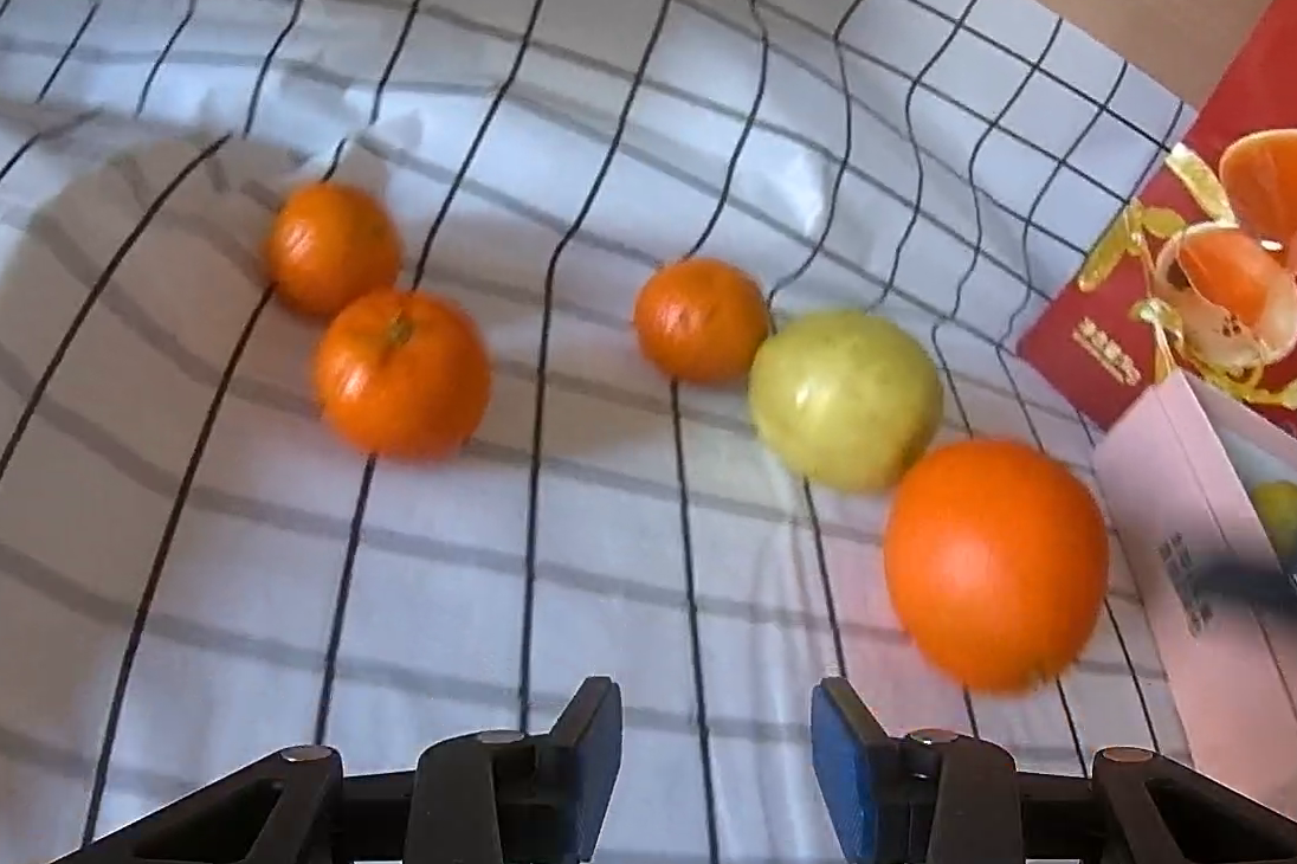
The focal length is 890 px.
Input: Laying a cloth over one half of the frame, left or right, which half leaves the yellow-green apple-like fruit at (846, 393) covered?
[a] left
[b] right
Output: b
Input: If a gradient fades the image to black at its bottom edge, which of the yellow-green apple-like fruit at (846, 393) or the dark grid lines would be dimmed more?
[a] the yellow-green apple-like fruit
[b] the dark grid lines
Output: a
Input: Is the x-value of the dark grid lines larger than that of the big smooth orange at (993, 559) in the image?
[a] no
[b] yes
Output: a
Input: If the dark grid lines and the big smooth orange at (993, 559) were both pushed leftward across the camera's view, which of the big smooth orange at (993, 559) or the dark grid lines would be in the lead?
[a] the dark grid lines
[b] the big smooth orange
Output: a
Input: Where should a robot be, right or left of the yellow-green apple-like fruit at (846, 393), to push it away from the side edge of the picture it's nearest?
[a] left
[b] right
Output: b
